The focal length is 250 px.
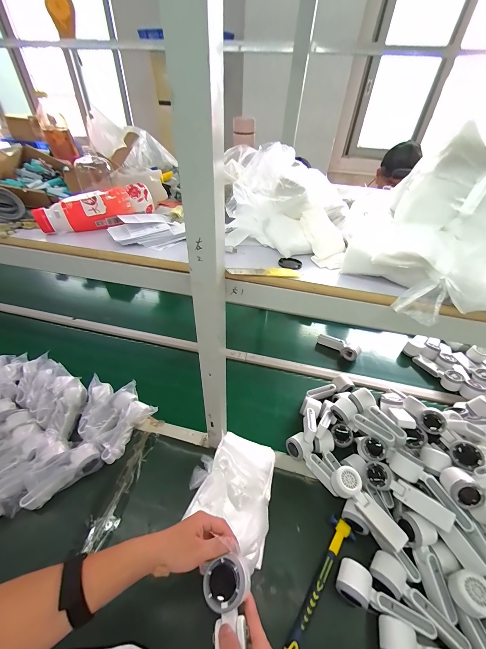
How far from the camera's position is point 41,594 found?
309 mm

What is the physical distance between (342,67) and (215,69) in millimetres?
1702

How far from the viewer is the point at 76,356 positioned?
3.223 feet

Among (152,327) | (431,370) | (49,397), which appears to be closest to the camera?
(49,397)

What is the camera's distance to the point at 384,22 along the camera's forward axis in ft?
5.787

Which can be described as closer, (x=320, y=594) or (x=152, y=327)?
(x=320, y=594)

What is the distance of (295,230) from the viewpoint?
0.439 m

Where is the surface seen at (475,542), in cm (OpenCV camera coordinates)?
(46.7, 43.7, 50.3)

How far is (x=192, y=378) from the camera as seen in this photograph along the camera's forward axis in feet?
3.306

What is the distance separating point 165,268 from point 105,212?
0.189 m

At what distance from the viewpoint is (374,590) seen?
1.590 ft

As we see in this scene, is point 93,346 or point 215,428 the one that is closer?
point 215,428

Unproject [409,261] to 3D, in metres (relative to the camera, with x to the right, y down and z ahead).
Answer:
(0.212, -0.080, 0.319)

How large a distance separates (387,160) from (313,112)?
54.7 cm

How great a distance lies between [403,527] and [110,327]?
3.735 ft

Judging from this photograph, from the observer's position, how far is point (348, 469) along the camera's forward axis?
587mm

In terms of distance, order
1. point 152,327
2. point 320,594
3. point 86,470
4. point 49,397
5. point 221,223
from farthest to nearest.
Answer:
point 152,327, point 49,397, point 86,470, point 320,594, point 221,223

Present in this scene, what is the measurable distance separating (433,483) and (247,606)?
17.63 inches

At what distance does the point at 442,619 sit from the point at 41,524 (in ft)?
2.767

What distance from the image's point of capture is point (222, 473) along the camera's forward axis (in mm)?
602

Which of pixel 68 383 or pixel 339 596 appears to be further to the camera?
pixel 68 383

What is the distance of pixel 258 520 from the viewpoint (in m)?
0.491

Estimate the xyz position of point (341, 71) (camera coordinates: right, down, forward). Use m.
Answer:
(0.540, -1.377, 1.366)
